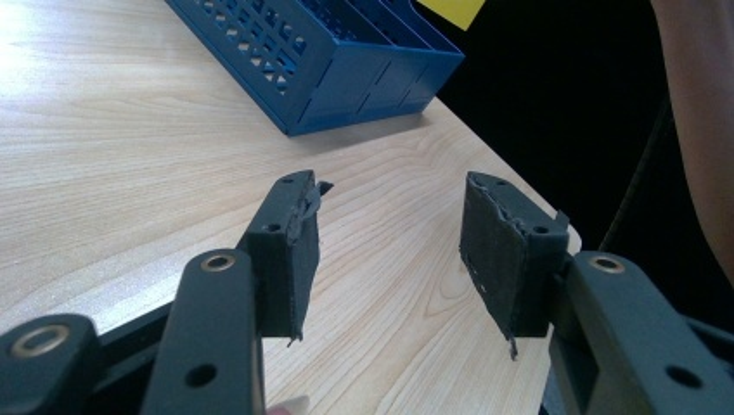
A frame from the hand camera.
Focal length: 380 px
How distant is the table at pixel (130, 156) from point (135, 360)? 19.4 cm
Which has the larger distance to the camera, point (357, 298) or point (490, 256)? point (357, 298)
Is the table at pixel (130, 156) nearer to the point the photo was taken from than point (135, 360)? no
